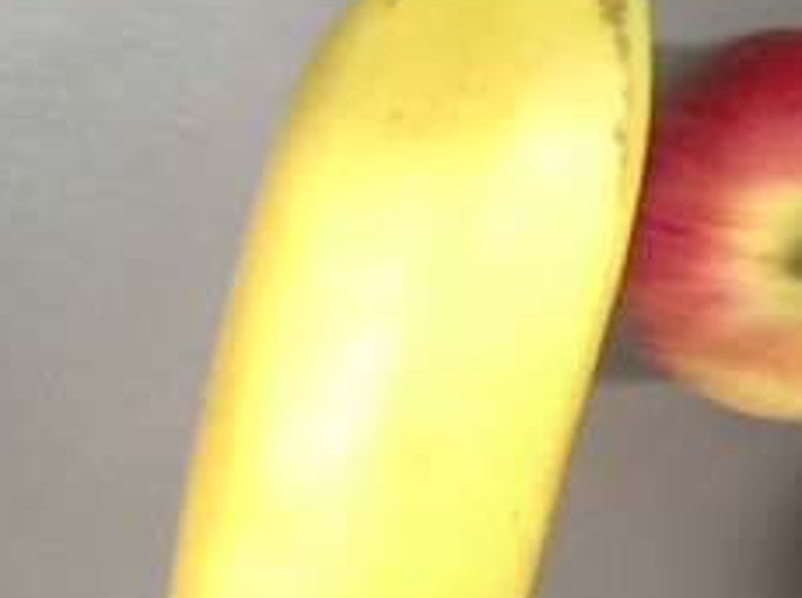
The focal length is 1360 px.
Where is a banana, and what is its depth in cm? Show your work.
Pixel: (446, 208)
Endpoints: (198, 443), (548, 516)
Span in pixels = √((548 − 198)² + (516 − 443)²) = 358 px
Physical span ≈ 3.3 cm
Depth = focal length × physical span / span in pixels = 1360 × 3.3 / 358 = 12.5 cm
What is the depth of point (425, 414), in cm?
11.9
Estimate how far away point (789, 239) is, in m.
0.235
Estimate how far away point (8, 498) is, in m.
0.324
